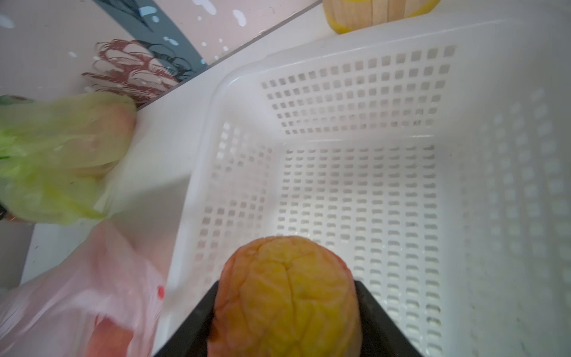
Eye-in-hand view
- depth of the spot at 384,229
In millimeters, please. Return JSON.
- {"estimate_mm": 208}
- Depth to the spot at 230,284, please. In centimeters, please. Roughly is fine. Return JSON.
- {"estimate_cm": 8}
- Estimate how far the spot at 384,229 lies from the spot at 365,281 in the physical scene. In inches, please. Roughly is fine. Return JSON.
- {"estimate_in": 2}
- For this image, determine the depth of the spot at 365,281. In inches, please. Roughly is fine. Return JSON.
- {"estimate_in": 8}
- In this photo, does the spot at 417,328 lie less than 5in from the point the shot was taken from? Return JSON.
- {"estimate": false}
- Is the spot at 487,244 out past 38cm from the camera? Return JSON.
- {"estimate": false}
